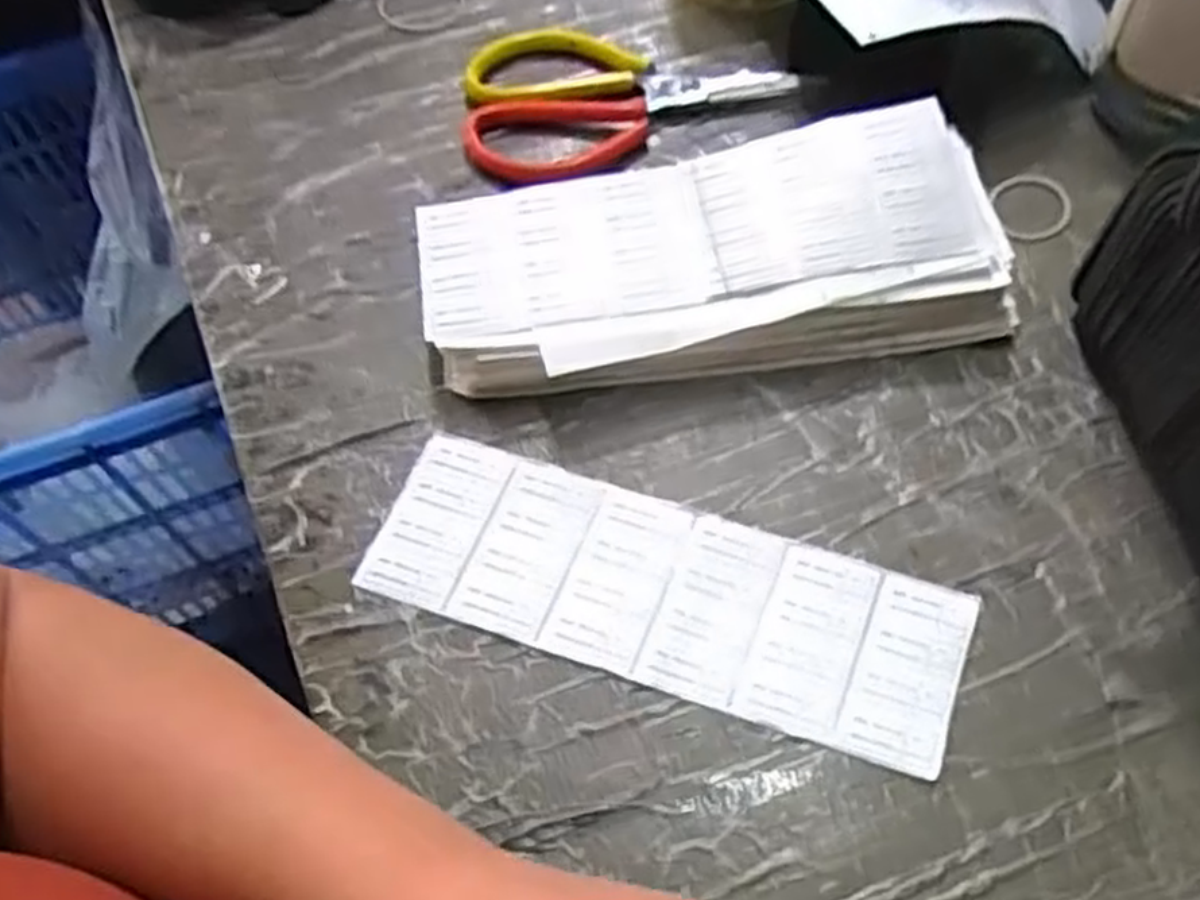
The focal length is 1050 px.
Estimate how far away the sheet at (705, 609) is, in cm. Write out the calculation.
Edge pixels: (392, 506), (959, 693)
Real span ≈ 25.3 cm
Apparent span = sqrt((959 - 392)^2 + (693 - 506)^2) = 597 px
Distance = focal length * real span / apparent span = 1050 * 25.3 / 597 = 44.5 cm
